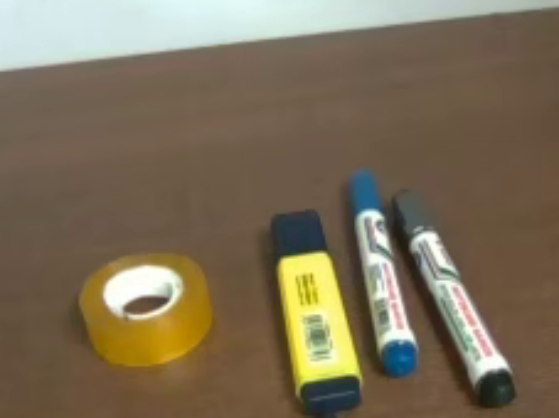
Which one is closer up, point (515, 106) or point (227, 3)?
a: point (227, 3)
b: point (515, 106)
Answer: b
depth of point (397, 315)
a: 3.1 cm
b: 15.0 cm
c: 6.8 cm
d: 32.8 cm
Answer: d
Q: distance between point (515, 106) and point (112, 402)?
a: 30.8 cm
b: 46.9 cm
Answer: a
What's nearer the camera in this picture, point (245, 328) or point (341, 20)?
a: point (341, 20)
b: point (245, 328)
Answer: b
